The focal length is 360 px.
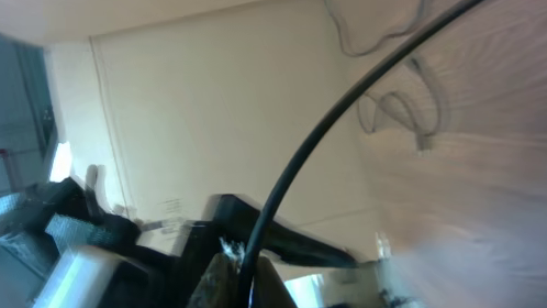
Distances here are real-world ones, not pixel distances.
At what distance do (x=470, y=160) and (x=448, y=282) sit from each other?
26.5 cm

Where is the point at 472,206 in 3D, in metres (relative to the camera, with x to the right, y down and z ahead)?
(0.285, 0.075, 0.531)

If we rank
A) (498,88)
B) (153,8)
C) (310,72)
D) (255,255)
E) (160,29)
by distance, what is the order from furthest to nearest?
(310,72) → (160,29) → (153,8) → (498,88) → (255,255)

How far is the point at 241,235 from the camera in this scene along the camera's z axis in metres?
0.205

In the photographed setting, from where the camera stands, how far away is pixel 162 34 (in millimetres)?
812

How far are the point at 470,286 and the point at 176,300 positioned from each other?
553 millimetres

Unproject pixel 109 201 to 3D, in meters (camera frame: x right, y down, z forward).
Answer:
(-0.385, 0.112, 0.813)

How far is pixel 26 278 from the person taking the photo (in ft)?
0.706

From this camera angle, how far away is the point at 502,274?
505mm

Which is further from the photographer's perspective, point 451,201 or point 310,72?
point 310,72

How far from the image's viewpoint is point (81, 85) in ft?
2.540

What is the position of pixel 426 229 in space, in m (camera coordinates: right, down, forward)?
(0.283, 0.139, 0.684)

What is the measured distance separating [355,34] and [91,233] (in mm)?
708

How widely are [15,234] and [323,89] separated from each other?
33.02 inches

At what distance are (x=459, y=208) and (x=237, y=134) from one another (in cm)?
52.2

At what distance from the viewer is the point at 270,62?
90.9 cm

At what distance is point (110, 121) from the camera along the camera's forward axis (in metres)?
0.802

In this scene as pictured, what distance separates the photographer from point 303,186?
98.5cm

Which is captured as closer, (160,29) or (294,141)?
(160,29)

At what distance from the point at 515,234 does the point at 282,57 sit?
639 millimetres

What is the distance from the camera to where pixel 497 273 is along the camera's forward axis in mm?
515

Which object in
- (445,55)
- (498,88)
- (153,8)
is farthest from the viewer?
(153,8)

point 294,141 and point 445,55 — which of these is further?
point 294,141
